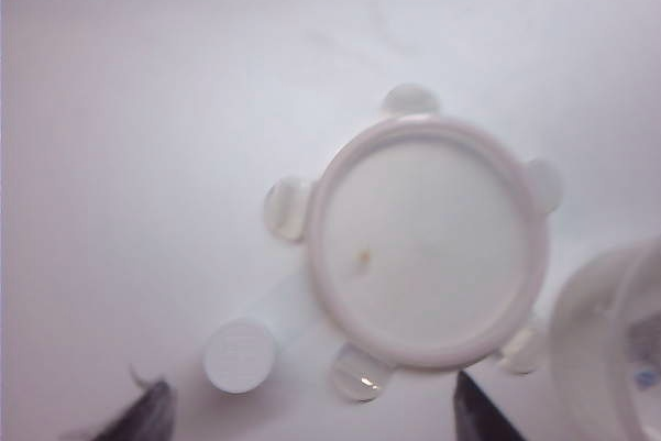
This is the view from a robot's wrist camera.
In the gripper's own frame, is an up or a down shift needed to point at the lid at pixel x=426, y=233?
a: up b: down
b
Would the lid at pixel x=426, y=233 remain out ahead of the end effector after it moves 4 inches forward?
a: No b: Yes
b
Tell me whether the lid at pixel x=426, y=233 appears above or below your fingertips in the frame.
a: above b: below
a
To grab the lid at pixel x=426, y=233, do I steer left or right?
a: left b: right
b
